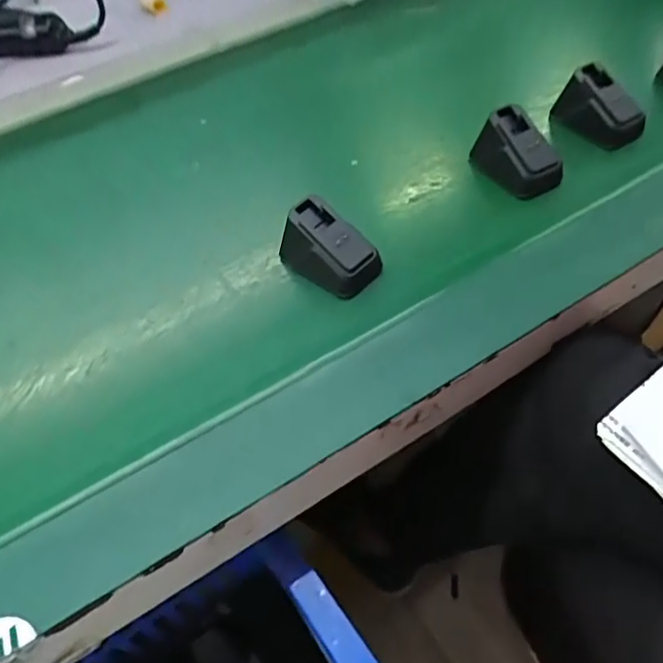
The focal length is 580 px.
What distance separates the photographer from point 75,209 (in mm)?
981

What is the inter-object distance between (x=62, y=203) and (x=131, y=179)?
0.135 meters

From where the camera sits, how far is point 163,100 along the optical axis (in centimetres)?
83.3

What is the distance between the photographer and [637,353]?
37.6 cm

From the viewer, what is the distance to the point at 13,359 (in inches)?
44.20

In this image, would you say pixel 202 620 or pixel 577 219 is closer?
pixel 577 219

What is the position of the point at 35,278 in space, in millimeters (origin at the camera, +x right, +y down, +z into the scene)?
(-533, -95, 1041)

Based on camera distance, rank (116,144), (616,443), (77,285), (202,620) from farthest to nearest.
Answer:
1. (77,285)
2. (116,144)
3. (202,620)
4. (616,443)

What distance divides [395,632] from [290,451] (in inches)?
22.47

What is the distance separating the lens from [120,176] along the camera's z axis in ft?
3.082

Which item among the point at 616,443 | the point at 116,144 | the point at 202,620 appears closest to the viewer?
the point at 616,443

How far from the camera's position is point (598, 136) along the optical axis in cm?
46.1

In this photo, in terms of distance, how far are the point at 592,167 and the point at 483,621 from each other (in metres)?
0.744

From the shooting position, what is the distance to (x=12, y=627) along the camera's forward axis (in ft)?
0.906

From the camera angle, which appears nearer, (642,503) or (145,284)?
(642,503)

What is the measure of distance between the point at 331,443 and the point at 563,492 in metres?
0.152

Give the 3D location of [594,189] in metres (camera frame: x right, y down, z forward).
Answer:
(0.194, -0.105, 0.426)

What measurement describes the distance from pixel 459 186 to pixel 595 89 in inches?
4.80

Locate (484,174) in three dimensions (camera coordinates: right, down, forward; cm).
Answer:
(12.0, -12.3, 45.2)

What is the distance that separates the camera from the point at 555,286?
1.239ft

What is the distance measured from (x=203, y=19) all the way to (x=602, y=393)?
0.907 m

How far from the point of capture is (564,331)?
402 millimetres

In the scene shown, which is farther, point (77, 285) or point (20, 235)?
point (77, 285)
